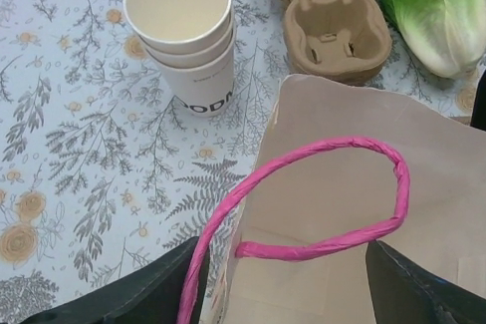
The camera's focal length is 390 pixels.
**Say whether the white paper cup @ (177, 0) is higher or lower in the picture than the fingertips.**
higher

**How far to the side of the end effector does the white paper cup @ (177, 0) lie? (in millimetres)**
99 left

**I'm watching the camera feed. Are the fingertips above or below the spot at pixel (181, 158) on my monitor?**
below

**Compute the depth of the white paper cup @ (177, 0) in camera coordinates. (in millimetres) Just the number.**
337

